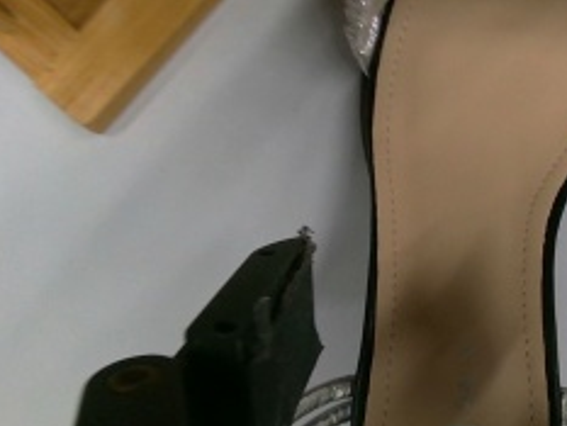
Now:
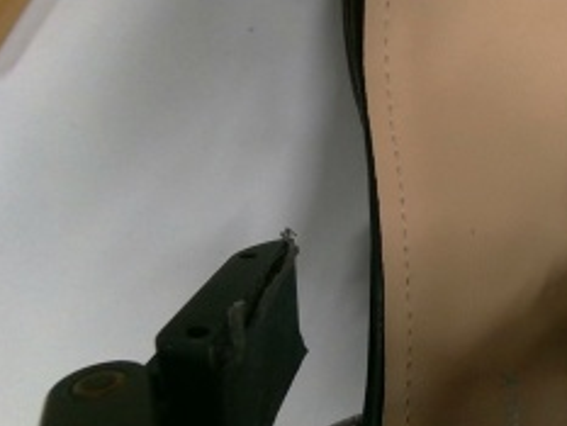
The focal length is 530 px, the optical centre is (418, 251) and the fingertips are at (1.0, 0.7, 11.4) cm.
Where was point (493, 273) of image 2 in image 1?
[458, 271]
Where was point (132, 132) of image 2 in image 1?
[201, 173]
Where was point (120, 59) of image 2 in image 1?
[202, 123]
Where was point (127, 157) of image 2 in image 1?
[193, 191]
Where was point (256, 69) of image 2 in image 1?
[296, 134]
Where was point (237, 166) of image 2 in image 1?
[273, 198]
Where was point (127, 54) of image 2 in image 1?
[207, 120]
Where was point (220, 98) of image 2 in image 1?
[268, 151]
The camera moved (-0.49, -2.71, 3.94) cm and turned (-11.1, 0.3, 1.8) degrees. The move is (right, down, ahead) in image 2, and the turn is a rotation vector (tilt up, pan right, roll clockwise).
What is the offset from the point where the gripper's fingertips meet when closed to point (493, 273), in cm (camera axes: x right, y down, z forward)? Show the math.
In image 1: (458, 271)
Lens distortion: small
Without the rotation = (458, 271) rotated by (11.1, -0.3, -1.8) degrees = (455, 166)
Disparity in y = 166 - 273 = -107 px
Pixels from centre = 166 - 251 = -85 px
Depth = (focal length * move down - pixels from centre * move ahead) / disparity = (530 * (-2.71) - (-85) * 3.94) / (-107) = (-1436.3 - (-334.9)) / (-107) = -1101.4 / (-107) = 10.3 cm
Right of the camera = (x - centre x) * depth / focal length = (493 - 418) * 10.3 / 530 = 1.5 cm
Down from the camera = (y - centre y) * depth / focal length = (273 - 251) * 10.3 / 530 = 0.4 cm
From the fingertips = (right, down, depth) - fingertips = (1.5, 0.4, 10.3) - (1.0, 0.7, 11.4) = (0.5, -0.3, -1.1) cm
Would closing now pinch that exact spot? yes
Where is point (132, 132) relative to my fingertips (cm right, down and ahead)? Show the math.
In image 1: (201, 173)
Lens distortion: small
Without the rotation = (201, 173) rotated by (11.1, -0.3, -1.8) degrees = (183, 71)
Disparity in y = 71 - 132 = -61 px
Pixels from centre = 71 - 251 = -180 px
Depth = (focal length * move down - pixels from centre * move ahead) / disparity = (530 * (-2.71) - (-180) * 3.94) / (-61) = (-1436.3 - (-709.2)) / (-61) = -727.1 / (-61) = 11.9 cm
Right of the camera = (x - centre x) * depth / focal length = (132 - 418) * 11.9 / 530 = -6.4 cm
Down from the camera = (y - centre y) * depth / focal length = (132 - 251) * 11.9 / 530 = -2.7 cm
From the fingertips = (right, down, depth) - fingertips = (-6.4, -2.7, 11.9) - (1.0, 0.7, 11.4) = (-7.4, -3.4, 0.5) cm
Would closing now pinch that exact spot? no
